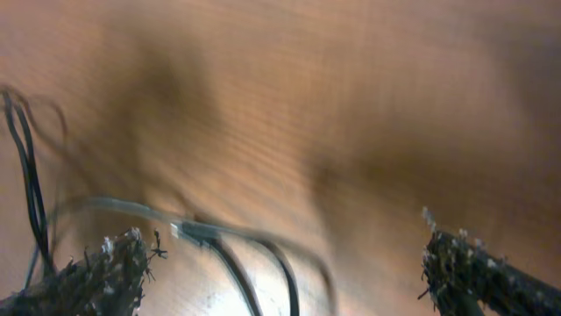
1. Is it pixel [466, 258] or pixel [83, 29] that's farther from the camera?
pixel [83, 29]
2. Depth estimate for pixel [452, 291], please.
approximately 7.4 cm
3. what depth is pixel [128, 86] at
approximately 24.5 cm
